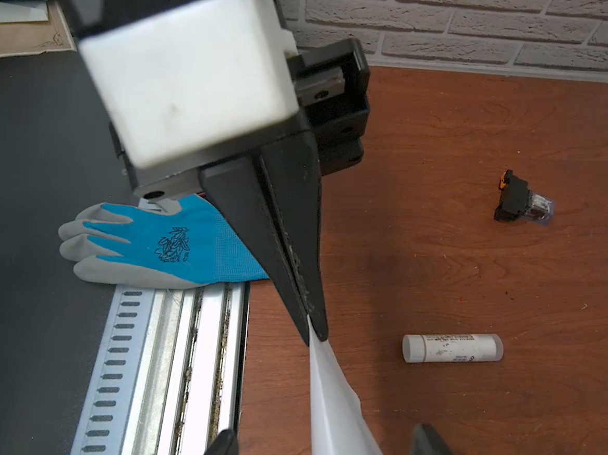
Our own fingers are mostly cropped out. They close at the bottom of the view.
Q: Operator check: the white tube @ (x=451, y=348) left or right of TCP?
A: right
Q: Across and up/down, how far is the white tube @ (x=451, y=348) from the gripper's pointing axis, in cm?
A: right: 12.9; down: 15.4
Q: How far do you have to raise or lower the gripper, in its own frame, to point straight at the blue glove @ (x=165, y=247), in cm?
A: down: 8.3
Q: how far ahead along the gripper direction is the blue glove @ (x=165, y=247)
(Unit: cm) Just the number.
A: 27.4
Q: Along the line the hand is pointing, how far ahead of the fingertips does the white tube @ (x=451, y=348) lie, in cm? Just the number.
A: 20.6
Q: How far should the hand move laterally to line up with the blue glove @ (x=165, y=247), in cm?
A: left: 16.6
